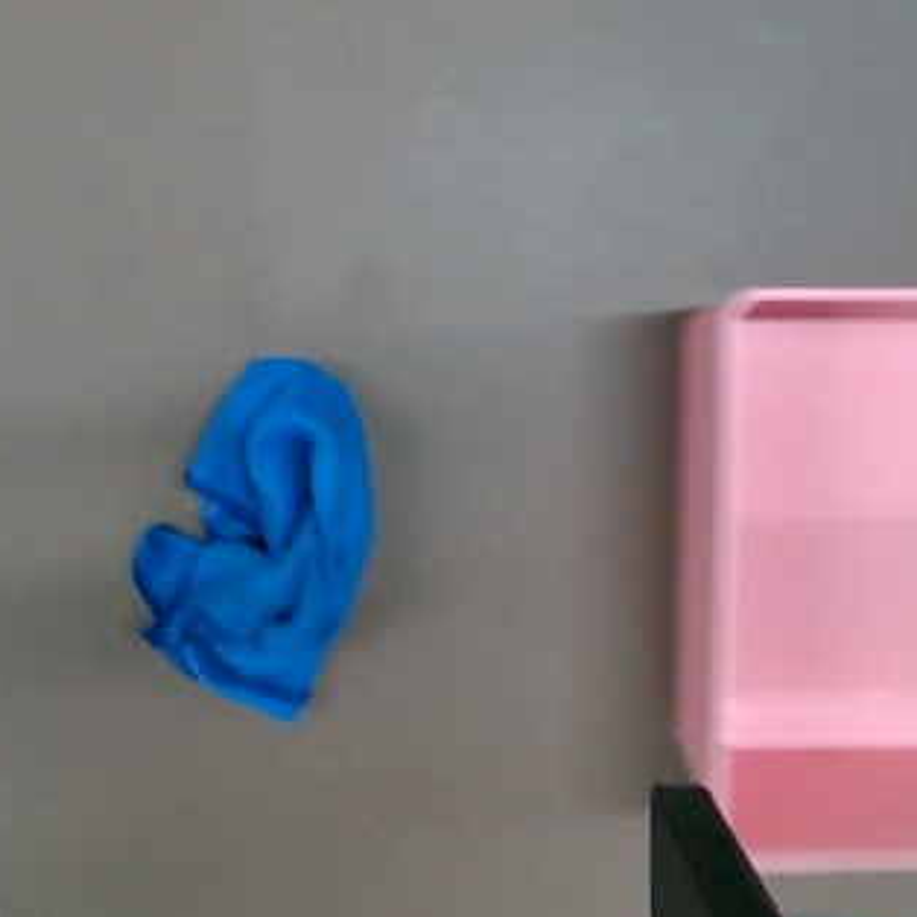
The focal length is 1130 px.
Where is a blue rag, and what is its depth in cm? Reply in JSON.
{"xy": [252, 597], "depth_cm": 49.9}
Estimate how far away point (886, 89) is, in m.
0.52
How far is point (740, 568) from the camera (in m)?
0.55
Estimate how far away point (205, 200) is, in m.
0.53
